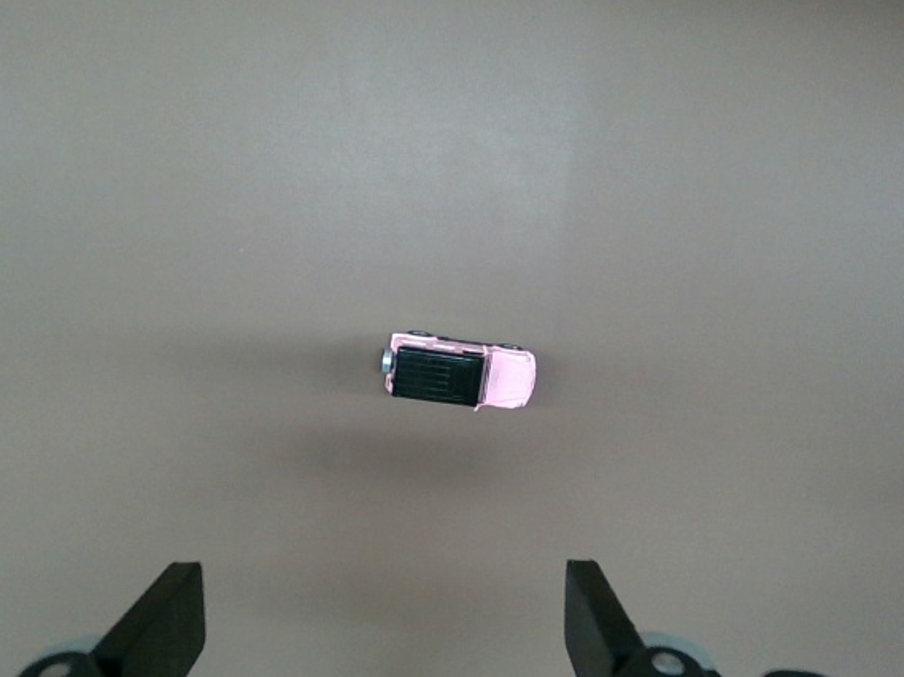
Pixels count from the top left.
end-effector offset to the jeep near [459, 374]: right by 3.8 centimeters, up by 0.7 centimeters and forward by 32.9 centimeters
